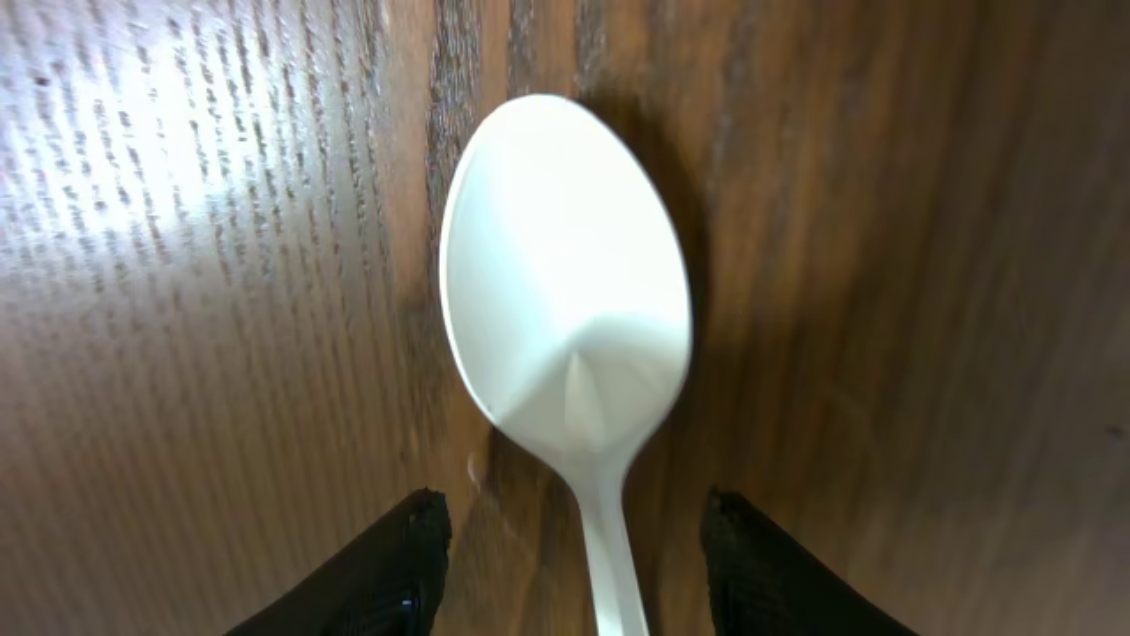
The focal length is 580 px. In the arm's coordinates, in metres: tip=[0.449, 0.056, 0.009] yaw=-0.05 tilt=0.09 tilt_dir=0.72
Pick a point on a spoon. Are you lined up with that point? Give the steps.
Spoon: at (562, 274)
Where the gripper would land: (560, 475)
Gap right in the picture ≈ 0.000 m
Gap up in the picture ≈ 0.040 m
Picture right, in the arm's axes = (cos(yaw), sin(yaw)) = (cos(-0.05), sin(-0.05)) = (0.999, -0.050)
Picture up, in the arm's axes = (-sin(yaw), cos(yaw)) = (0.050, 0.999)
Move = gap right · picture right + gap up · picture up = 0.000 · (0.999, -0.050) + 0.040 · (0.050, 0.999) = (0.002, 0.040) m
New position = tip + move = (0.449, 0.056) + (0.002, 0.040) = (0.451, 0.096) m
Distance to move = √(0.002² + 0.040²) = 0.040 m
Lined up (within 0.02 m)? 0.040 ≥ 0.02, so no
